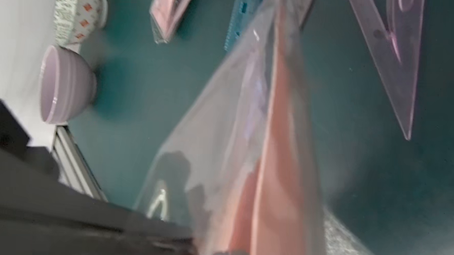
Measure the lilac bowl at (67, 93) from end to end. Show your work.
Real size ~ 10.1 cm
Opposite edges: (67, 120), (69, 50)
Apparent size = sqrt((69 - 67)**2 + (120 - 50)**2) = 70 px
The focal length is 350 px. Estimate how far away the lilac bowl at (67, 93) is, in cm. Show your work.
Depth = focal length * real size / apparent size = 350 * 10.1 / 70 = 50.5 cm
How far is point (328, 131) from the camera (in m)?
0.225
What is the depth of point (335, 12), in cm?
23.1
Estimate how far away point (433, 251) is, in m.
0.173
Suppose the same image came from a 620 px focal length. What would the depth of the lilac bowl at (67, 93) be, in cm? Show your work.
Depth = focal length * real size / apparent size = 620 * 10.1 / 70 = 89.5 cm
